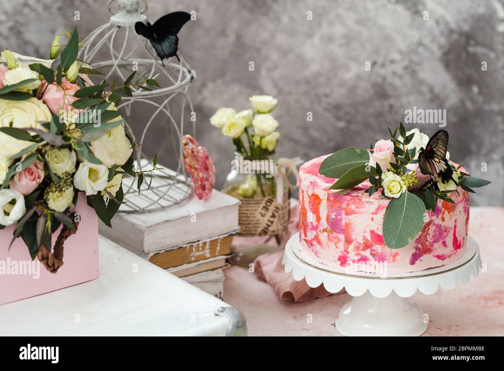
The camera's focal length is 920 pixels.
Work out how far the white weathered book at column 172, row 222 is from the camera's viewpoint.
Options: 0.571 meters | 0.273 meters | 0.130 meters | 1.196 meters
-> 1.196 meters
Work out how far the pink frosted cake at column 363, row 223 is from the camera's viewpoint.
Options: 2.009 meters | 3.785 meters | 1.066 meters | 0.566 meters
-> 1.066 meters
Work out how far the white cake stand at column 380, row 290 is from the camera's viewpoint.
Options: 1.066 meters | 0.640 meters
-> 1.066 meters
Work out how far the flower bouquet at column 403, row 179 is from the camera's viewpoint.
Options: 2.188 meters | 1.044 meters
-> 1.044 meters
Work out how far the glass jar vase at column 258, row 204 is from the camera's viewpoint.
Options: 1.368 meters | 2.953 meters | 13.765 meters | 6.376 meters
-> 1.368 meters
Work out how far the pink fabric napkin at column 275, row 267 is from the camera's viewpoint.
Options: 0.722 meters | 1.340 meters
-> 1.340 meters
